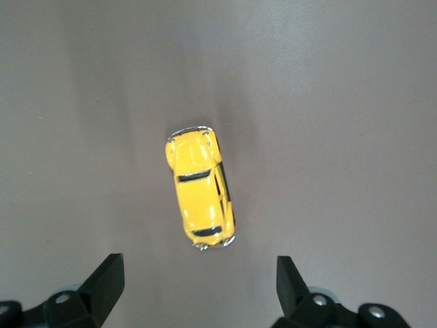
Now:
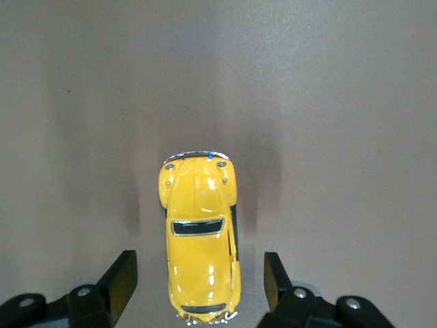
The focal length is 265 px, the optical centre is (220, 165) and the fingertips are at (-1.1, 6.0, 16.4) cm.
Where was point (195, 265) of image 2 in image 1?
[195, 201]
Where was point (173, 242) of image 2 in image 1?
[179, 187]
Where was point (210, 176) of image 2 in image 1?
[199, 143]
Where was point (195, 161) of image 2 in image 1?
[188, 134]
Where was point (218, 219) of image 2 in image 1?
[207, 169]
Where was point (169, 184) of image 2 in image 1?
[172, 152]
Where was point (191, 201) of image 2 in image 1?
[188, 160]
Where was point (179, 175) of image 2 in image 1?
[179, 145]
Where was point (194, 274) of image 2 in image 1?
[196, 208]
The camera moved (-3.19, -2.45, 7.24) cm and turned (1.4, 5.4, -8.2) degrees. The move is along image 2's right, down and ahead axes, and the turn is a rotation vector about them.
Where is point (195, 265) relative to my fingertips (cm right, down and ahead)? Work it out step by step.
Same point in image 1: (195, 201)
Lens distortion: small
With the camera's turn undone = (195, 201) rotated by (-1.4, -5.4, 8.2) degrees = (164, 202)
Shift in y = 202 - 265 = -63 px
Pixels from centre = 202 - 165 = 37 px
Depth = (focal length * move down - pixels from centre * move ahead) / shift = (265 * (-2.45) - 37 * 7.24) / (-63) = (-649.25 - 267.88) / (-63) = -917.13 / (-63) = 14.6 cm
Right of the camera = (x - centre x) * depth / focal length = (195 - 220) * 14.6 / 265 = -1.4 cm
Down from the camera = (y - centre y) * depth / focal length = (265 - 165) * 14.6 / 265 = 5.5 cm
From the fingertips = (right, down, depth) - fingertips = (-1.4, 5.5, 14.6) - (-1.1, 6.0, 16.4) = (-0.3, -0.5, -1.8) cm
Between the fingers? yes
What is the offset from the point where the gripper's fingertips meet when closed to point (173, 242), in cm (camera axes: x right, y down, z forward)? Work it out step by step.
Same point in image 1: (179, 187)
Lens distortion: small
With the camera's turn undone = (179, 187) rotated by (-1.4, -5.4, 8.2) degrees = (150, 186)
Shift in y = 186 - 242 = -56 px
Pixels from centre = 186 - 165 = 21 px
Depth = (focal length * move down - pixels from centre * move ahead) / shift = (265 * (-2.45) - 21 * 7.24) / (-56) = (-649.25 - 152.04) / (-56) = -801.29 / (-56) = 14.3 cm
Right of the camera = (x - centre x) * depth / focal length = (173 - 220) * 14.3 / 265 = -2.5 cm
Down from the camera = (y - centre y) * depth / focal length = (242 - 165) * 14.3 / 265 = 4.2 cm
From the fingertips = (right, down, depth) - fingertips = (-2.5, 4.2, 14.3) - (-1.1, 6.0, 16.4) = (-1.4, -1.8, -2.1) cm
Between the fingers? no
